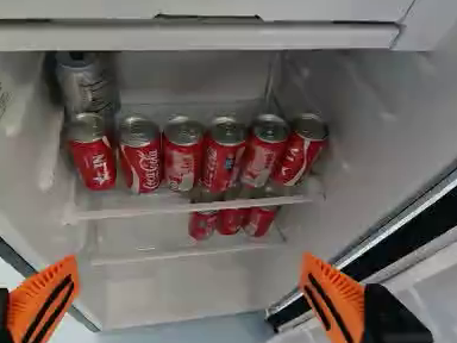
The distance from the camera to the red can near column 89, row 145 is 34.8 cm.
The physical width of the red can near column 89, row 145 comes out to 5.1 cm.
